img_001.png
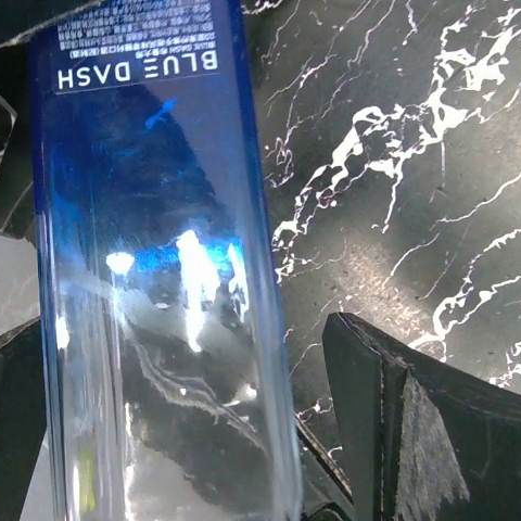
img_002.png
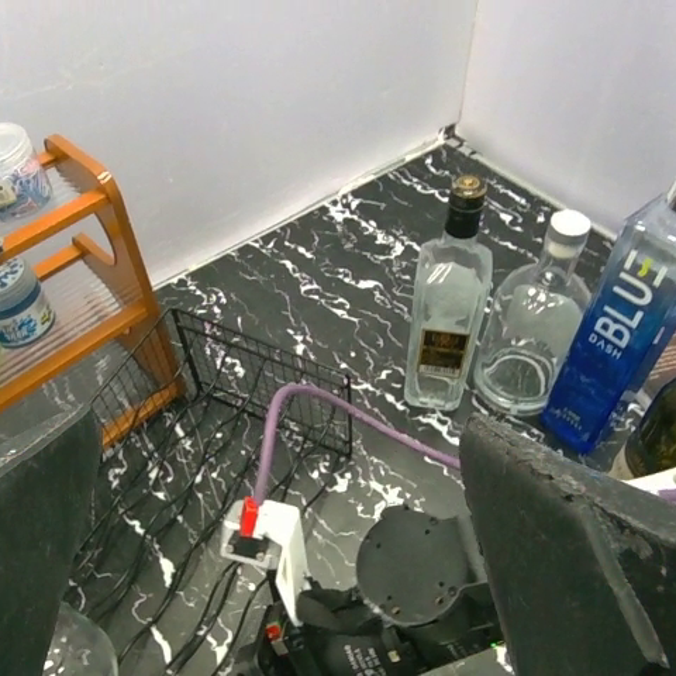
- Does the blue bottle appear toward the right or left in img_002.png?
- Right
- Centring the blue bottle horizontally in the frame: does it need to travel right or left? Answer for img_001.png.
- Right
